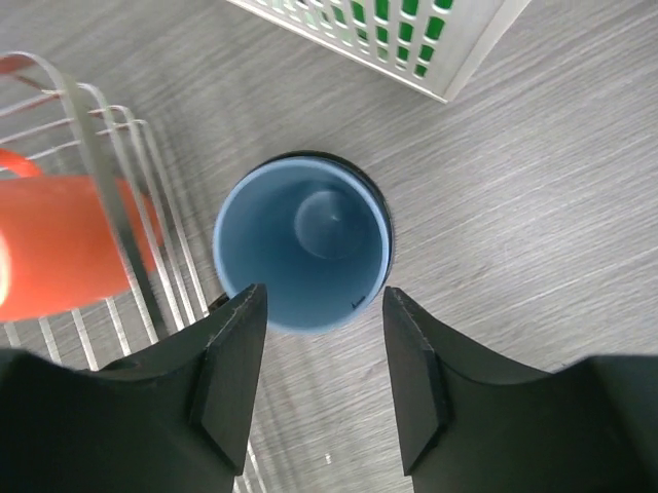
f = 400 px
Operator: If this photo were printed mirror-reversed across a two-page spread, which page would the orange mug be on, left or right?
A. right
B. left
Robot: A
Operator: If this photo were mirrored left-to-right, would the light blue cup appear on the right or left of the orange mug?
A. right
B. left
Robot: B
